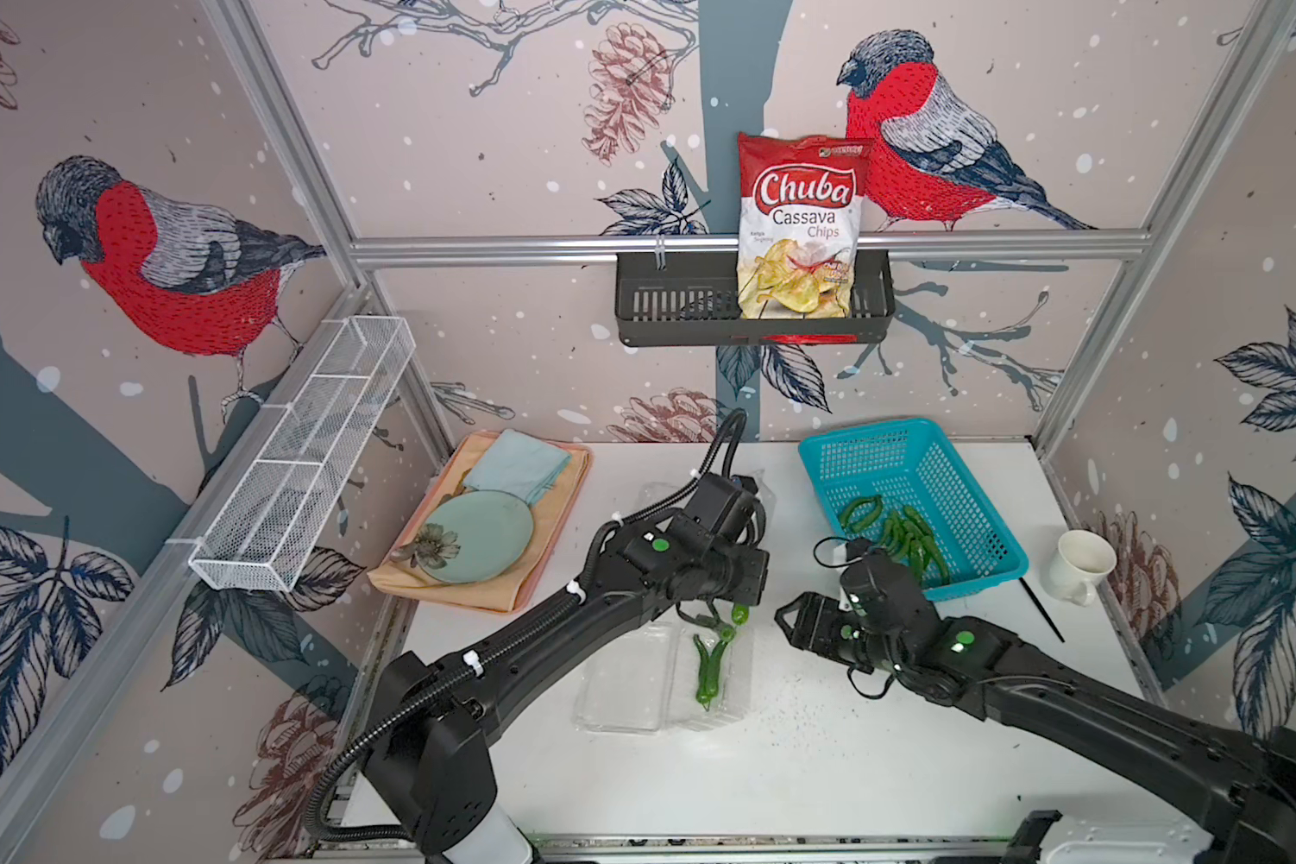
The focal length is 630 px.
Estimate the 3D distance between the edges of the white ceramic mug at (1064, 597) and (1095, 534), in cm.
11.1
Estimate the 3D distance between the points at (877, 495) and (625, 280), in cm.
57.5
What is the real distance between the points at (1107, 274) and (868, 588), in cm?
76.0
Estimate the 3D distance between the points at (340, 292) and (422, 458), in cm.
35.9
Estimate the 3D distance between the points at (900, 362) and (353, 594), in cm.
99.8
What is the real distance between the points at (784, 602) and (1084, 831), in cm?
37.2
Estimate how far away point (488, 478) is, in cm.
116.4
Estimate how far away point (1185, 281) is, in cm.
89.8
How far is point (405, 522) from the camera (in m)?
1.103
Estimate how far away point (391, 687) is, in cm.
44.2
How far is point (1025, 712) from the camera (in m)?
0.519
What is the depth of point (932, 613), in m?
0.614
